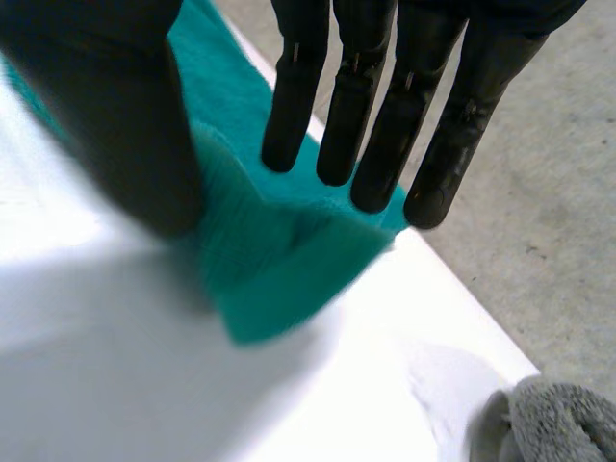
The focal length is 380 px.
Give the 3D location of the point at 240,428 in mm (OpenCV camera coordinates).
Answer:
(-23, 71, 133)

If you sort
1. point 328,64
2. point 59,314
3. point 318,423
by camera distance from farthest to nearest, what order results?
1. point 328,64
2. point 318,423
3. point 59,314

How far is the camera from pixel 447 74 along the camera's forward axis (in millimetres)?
581

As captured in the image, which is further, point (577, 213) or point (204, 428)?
point (577, 213)

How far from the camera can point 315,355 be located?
0.190 metres

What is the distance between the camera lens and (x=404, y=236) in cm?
50.5

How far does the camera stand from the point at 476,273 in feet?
1.879

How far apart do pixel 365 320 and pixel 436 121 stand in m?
0.440

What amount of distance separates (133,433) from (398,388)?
16.0cm

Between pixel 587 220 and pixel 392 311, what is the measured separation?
1.259 ft

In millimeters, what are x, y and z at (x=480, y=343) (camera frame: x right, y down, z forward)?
(192, 126, 412)

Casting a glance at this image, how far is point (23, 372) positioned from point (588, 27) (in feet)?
2.204

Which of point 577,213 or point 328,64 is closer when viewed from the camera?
point 577,213

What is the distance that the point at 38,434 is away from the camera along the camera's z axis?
94mm

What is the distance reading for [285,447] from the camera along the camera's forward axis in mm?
141

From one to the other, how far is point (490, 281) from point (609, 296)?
143 millimetres

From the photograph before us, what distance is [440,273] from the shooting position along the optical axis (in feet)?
1.675

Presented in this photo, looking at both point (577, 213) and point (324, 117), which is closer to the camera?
point (577, 213)

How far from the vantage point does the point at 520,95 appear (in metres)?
0.537

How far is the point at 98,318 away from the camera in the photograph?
12.5cm

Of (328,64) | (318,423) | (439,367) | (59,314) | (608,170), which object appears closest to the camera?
(59,314)

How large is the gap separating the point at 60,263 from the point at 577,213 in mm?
592

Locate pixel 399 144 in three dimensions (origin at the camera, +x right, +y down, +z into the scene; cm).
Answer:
(3.3, -2.9, 13.1)
